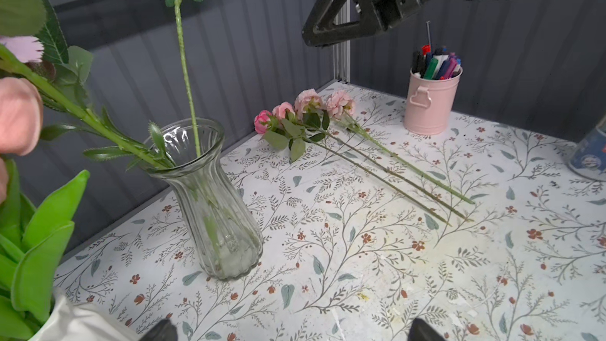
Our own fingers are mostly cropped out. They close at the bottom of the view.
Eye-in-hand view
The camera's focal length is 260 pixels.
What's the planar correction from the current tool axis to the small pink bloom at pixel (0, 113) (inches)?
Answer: 6.2 inches to the left / 2.2 inches up
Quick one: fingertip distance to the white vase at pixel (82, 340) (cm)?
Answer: about 22.4 centimeters
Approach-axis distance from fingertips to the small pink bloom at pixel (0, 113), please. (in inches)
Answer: about 3.1 inches
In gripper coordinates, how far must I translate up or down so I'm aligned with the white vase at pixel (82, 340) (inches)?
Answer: 4.7 inches down
